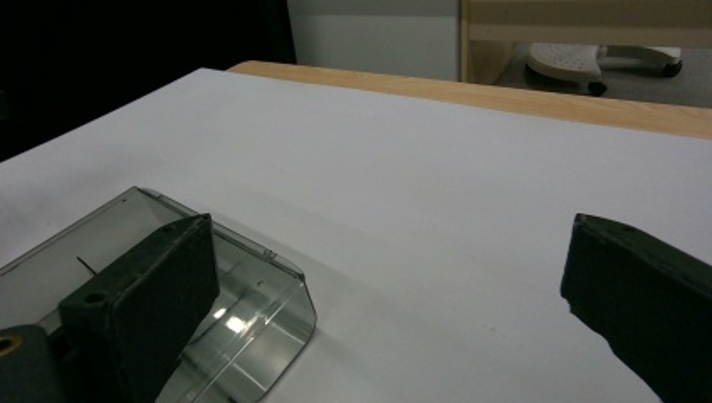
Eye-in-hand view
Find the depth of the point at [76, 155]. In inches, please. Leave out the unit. 18.4
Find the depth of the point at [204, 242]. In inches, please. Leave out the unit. 3.3
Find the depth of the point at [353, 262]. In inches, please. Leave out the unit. 9.8
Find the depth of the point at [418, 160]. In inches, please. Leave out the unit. 12.9
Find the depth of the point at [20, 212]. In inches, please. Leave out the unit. 14.9
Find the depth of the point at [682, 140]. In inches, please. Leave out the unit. 11.4
